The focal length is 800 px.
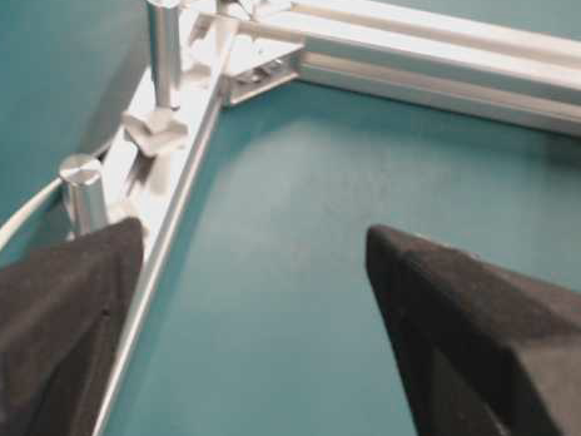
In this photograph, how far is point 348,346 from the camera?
0.959ft

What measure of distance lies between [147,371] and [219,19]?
0.517ft

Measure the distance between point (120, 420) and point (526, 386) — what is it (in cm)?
20.1

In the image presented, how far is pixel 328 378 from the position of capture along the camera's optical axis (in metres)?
0.284

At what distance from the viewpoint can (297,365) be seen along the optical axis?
286 millimetres

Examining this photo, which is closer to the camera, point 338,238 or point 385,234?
point 385,234

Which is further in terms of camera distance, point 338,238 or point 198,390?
point 338,238

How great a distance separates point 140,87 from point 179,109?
24 mm

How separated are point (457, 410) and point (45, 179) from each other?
0.774ft

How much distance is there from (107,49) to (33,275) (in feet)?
0.870

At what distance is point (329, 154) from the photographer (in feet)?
1.134

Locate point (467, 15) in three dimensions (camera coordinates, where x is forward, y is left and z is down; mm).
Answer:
(410, -90, -103)

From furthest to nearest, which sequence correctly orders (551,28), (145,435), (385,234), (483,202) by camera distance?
(551,28) > (483,202) > (145,435) > (385,234)

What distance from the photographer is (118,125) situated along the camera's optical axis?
0.344 meters

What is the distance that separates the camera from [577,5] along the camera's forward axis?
16.65 inches

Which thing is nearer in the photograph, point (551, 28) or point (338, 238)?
point (338, 238)

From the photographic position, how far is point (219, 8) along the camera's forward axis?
13.71 inches

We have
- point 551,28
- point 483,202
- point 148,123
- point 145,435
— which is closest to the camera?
point 145,435

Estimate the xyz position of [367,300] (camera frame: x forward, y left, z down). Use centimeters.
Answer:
(30.5, -2.9, 3.1)

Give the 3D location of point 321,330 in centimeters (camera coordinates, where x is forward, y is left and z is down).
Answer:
(29.5, -1.1, 4.1)

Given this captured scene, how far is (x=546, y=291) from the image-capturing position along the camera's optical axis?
11.5 centimetres

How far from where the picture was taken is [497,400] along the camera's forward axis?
0.321 ft

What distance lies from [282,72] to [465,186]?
0.308ft
